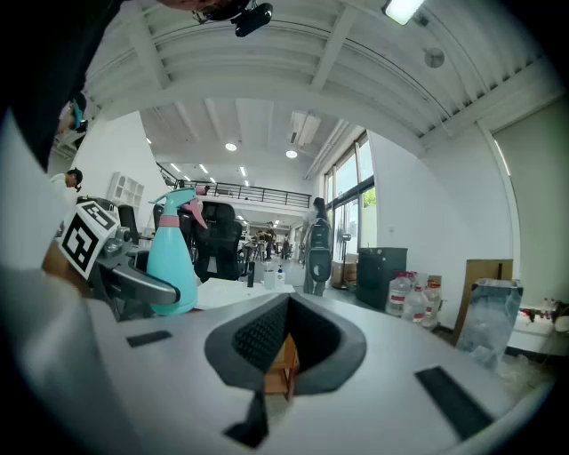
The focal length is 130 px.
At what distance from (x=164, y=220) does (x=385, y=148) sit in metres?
3.55

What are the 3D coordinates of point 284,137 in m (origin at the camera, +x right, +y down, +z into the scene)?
(-0.184, -3.673, 4.924)

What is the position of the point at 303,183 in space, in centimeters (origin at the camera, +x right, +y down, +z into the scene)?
(74.8, -226.1, 684.4)

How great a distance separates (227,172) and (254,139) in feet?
7.03

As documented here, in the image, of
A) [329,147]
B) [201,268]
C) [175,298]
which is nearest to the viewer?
[175,298]

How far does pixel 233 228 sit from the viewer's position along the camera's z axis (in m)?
1.14

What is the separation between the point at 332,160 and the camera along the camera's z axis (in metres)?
4.99

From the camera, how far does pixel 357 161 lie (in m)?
3.72

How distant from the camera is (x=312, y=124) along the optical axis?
401.5cm

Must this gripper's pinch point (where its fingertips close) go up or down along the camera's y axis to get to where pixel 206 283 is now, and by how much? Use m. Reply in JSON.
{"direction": "down", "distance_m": 0.329}

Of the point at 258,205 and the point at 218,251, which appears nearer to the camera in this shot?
the point at 218,251

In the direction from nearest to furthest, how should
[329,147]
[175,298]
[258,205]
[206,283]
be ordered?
[175,298] < [206,283] < [329,147] < [258,205]

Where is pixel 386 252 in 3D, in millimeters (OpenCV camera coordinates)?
(1258, 344, 1506)

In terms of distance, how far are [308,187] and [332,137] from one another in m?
3.08

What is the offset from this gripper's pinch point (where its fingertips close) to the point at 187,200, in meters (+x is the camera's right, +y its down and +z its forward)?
(-0.151, -0.093, 0.070)

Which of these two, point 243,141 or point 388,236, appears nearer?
point 388,236

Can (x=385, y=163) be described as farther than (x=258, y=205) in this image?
No

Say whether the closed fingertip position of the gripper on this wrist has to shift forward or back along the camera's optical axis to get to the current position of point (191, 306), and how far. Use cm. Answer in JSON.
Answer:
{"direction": "forward", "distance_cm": 5.3}

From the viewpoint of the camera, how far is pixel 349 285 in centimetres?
252.5

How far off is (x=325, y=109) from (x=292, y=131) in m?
3.65

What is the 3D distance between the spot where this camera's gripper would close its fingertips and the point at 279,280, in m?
0.85

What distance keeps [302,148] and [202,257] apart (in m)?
5.91

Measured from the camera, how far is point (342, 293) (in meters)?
2.27

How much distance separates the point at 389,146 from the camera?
2.18 metres

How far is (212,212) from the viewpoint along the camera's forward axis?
1060 millimetres

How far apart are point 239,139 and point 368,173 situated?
5.12 metres

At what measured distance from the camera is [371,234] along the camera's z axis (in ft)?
10.33
